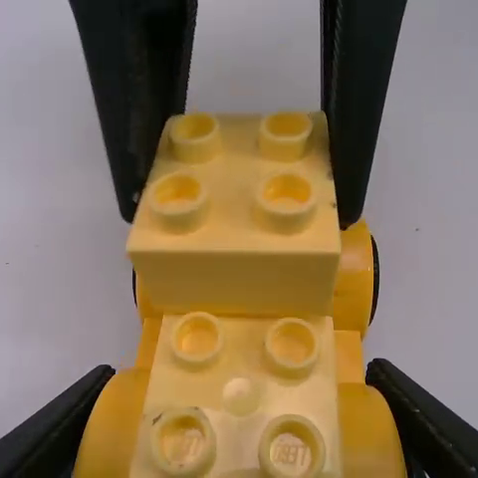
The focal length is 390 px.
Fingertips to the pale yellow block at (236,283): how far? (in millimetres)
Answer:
38
